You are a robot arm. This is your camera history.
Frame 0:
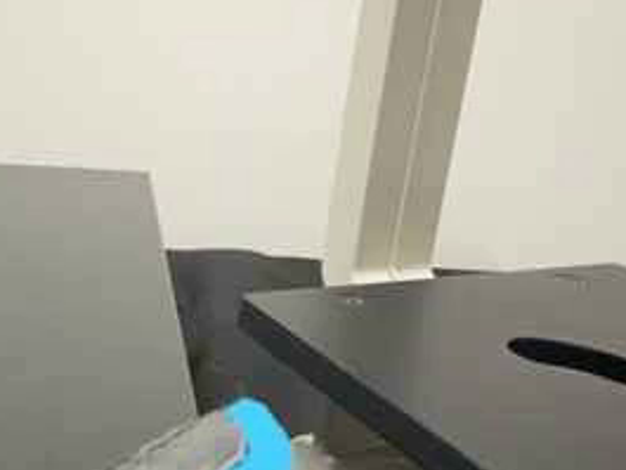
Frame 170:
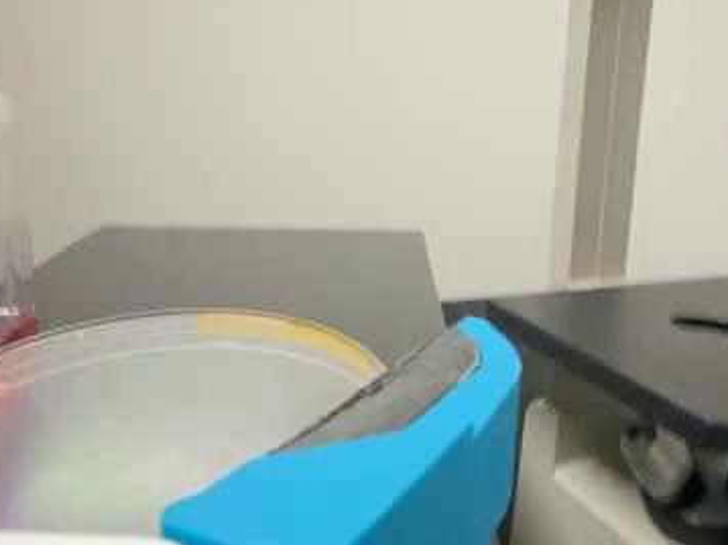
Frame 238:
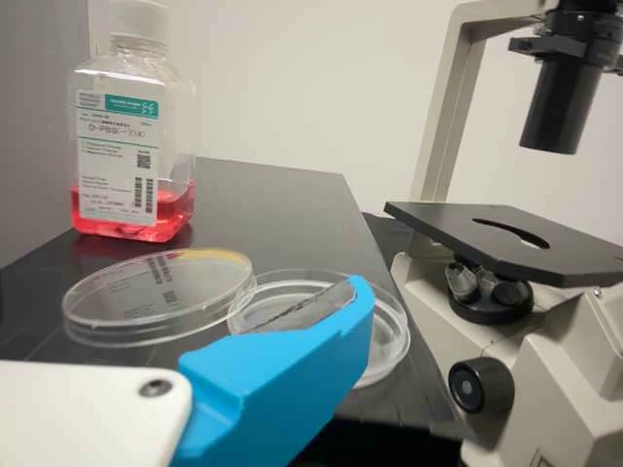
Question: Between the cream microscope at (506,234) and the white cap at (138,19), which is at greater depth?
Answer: cream microscope

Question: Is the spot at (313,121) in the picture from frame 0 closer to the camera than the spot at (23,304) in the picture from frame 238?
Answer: No.

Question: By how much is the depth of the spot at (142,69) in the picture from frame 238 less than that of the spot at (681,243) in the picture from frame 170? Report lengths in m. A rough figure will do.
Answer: 0.80

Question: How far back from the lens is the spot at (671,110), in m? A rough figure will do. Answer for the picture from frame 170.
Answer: 1.05

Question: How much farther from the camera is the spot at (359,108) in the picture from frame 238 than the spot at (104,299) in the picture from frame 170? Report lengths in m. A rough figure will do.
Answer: 0.57

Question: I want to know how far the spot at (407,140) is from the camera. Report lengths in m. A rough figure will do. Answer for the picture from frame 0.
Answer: 0.41

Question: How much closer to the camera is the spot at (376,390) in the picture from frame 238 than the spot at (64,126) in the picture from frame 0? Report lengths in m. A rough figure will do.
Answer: 0.81

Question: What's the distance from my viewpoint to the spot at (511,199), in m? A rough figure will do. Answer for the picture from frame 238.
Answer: 1.13

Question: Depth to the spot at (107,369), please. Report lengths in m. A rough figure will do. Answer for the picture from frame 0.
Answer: 0.34

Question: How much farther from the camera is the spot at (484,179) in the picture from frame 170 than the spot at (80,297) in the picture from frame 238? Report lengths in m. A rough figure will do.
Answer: 0.87

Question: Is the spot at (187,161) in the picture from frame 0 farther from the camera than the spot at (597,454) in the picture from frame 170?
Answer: Yes.

